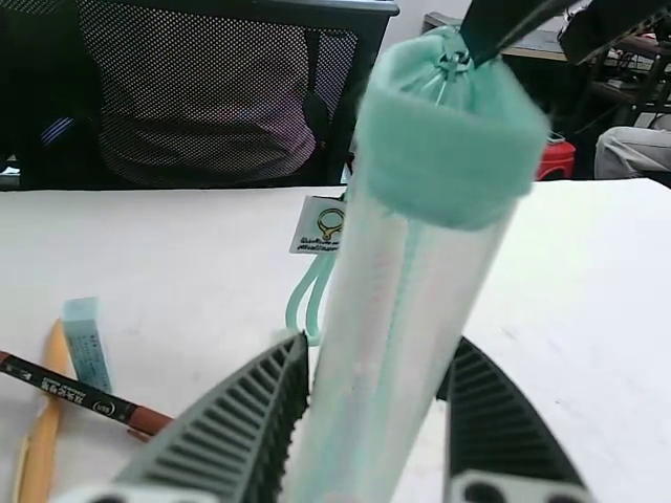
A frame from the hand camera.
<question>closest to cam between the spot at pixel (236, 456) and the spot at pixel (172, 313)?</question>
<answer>Going with the spot at pixel (236, 456).</answer>
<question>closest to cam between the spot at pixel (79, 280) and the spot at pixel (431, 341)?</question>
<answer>Going with the spot at pixel (431, 341).</answer>
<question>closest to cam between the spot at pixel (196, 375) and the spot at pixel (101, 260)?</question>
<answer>Going with the spot at pixel (196, 375).</answer>
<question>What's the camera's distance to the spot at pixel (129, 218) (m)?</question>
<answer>Looks like 0.436 metres.</answer>
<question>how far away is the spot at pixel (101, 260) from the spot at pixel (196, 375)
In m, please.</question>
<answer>Best guess: 0.154 metres.</answer>
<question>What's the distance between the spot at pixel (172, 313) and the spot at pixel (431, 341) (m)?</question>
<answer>Looks like 0.275 metres.</answer>
